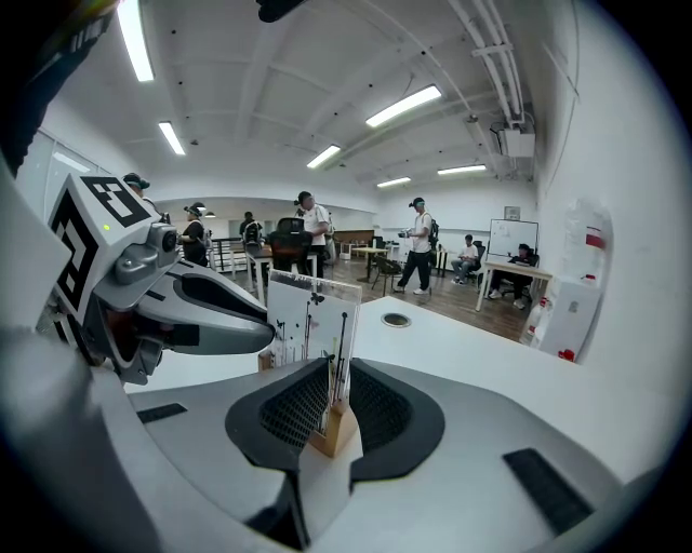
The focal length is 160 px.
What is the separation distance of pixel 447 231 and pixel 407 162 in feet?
7.550

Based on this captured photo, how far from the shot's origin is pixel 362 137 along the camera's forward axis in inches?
119.44

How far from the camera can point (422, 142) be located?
2.847 metres

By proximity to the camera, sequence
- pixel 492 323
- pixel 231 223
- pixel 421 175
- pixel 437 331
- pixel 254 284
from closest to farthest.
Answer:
1. pixel 437 331
2. pixel 492 323
3. pixel 254 284
4. pixel 421 175
5. pixel 231 223

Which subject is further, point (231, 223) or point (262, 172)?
point (231, 223)

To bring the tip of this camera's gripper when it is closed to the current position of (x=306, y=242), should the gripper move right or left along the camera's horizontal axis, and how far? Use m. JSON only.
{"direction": "left", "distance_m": 0.427}

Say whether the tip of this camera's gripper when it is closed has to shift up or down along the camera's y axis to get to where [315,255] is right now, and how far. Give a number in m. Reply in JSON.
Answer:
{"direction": "up", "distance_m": 0.336}

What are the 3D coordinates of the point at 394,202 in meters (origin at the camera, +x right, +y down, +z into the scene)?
(1.818, -2.712, 5.498)

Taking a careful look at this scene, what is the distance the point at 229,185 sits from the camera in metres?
3.408

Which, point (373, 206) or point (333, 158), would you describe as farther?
point (373, 206)

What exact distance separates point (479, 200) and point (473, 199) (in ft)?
0.601

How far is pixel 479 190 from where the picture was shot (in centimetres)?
339.9

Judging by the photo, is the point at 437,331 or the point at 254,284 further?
the point at 254,284

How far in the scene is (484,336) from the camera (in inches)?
10.17

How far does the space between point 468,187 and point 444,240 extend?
66.60 inches

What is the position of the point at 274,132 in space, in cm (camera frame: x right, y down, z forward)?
(-156.5, -326.7, 280.6)

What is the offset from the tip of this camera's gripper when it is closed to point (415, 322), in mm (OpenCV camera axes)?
(164, 46, 229)

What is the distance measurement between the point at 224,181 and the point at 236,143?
1.031 metres

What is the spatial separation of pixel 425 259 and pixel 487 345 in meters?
2.709

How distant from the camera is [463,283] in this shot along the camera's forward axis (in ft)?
11.104

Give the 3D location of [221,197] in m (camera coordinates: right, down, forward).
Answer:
(-3.155, -2.070, 3.397)

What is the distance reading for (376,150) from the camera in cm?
345.2

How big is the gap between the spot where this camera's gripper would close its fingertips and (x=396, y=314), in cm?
29.4

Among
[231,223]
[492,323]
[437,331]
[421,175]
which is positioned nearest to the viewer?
[437,331]

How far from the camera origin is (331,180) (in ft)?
15.225

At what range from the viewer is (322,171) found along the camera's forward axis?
442.5cm

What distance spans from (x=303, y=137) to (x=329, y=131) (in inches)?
26.03
